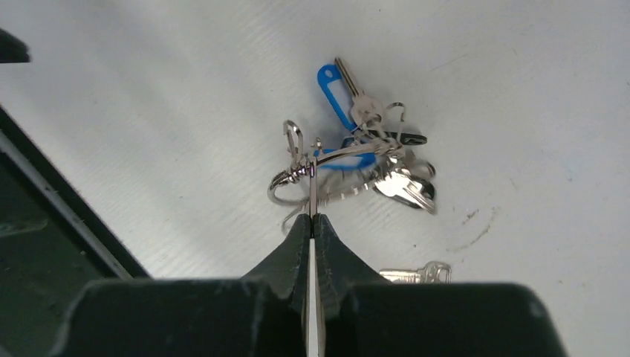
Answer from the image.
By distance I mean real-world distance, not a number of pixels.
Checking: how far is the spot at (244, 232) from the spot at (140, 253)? 89 millimetres.
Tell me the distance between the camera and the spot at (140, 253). 255 millimetres.
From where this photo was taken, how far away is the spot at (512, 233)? 229 millimetres.
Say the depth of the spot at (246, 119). 224 millimetres.
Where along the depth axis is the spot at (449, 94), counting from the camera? 211 millimetres.
